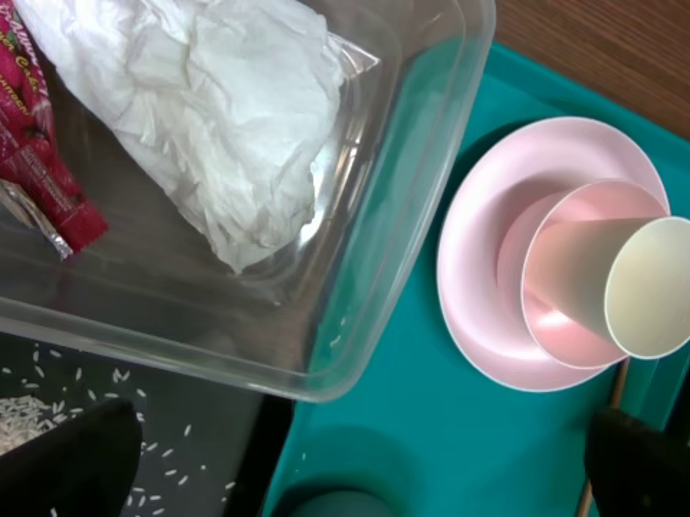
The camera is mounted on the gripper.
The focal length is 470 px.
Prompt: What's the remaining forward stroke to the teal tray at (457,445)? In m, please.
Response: It's 0.17 m.

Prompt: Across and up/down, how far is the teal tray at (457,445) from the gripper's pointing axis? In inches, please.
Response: You'd move 3 in right and 8 in down.

